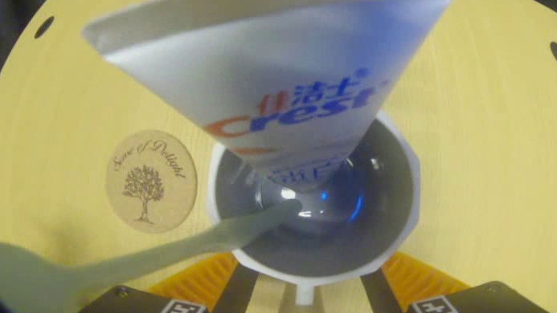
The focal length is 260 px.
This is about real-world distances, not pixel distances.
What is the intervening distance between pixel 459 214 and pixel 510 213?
62 millimetres

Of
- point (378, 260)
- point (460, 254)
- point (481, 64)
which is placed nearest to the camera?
point (378, 260)

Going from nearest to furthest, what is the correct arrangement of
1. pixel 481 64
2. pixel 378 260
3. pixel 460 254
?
pixel 378 260
pixel 460 254
pixel 481 64

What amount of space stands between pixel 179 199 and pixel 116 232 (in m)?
0.082

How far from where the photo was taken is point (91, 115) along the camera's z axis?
0.205 m

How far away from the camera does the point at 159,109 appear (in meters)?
0.198

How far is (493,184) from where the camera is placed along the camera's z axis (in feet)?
0.522

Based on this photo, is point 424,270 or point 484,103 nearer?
point 424,270

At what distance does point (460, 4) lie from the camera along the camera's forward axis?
188 mm

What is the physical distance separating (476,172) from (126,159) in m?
0.289

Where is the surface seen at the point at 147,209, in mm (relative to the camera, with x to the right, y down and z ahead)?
(-105, 50, 184)

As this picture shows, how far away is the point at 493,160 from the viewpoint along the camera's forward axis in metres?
0.162

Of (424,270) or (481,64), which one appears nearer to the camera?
(424,270)

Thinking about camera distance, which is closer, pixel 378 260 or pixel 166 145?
pixel 378 260

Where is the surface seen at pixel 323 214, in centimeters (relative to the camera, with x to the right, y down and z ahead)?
(2.9, 4.4, 16.5)

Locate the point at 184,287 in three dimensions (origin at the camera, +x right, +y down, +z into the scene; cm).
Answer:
(-4.2, 6.5, 9.3)

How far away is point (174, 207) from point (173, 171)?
31 mm

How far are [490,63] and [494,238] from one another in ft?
0.626

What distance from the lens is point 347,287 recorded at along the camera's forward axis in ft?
0.537

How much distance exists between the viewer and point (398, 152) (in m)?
0.088

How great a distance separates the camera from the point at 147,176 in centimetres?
18.7

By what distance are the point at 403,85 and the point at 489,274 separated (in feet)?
0.686

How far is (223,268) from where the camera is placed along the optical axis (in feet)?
0.371
